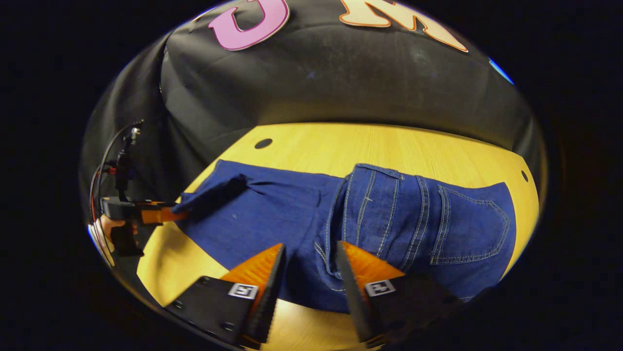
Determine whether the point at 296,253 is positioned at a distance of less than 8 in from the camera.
Yes.
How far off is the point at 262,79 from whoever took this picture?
~13.5 in.
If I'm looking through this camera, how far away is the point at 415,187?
~6.2 in.
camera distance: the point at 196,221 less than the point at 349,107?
Yes.
